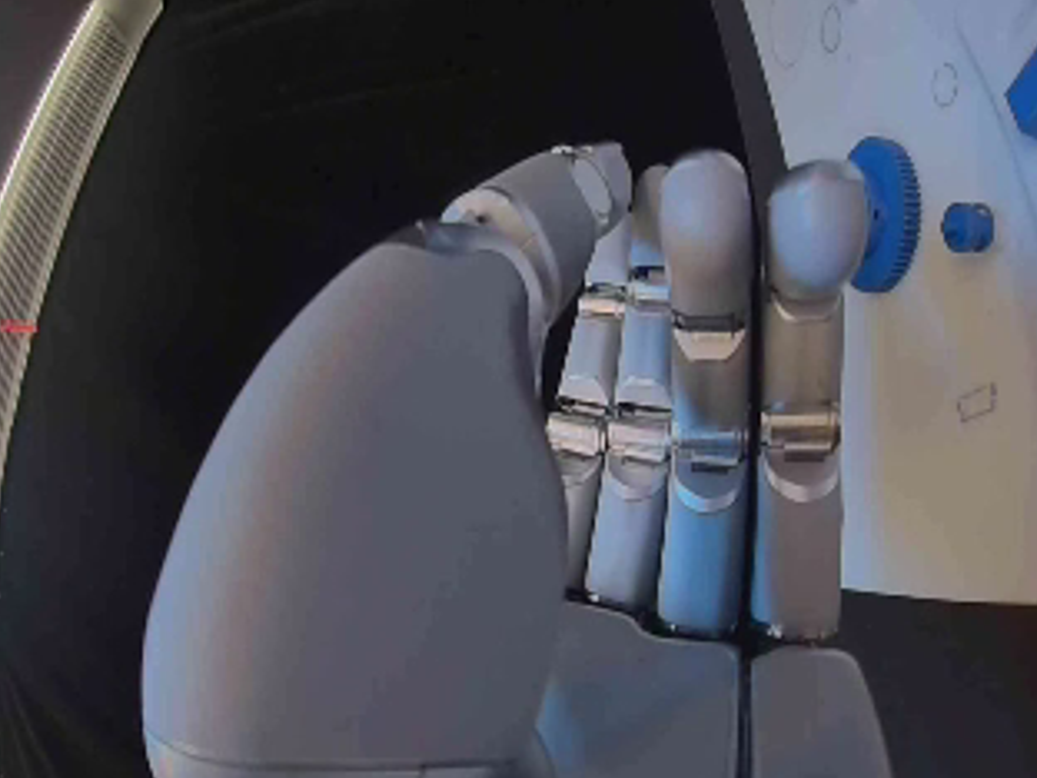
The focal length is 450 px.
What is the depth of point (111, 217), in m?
0.900
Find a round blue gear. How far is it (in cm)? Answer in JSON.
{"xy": [889, 167], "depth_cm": 14.8}
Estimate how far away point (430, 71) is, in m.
0.797
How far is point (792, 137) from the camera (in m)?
0.247
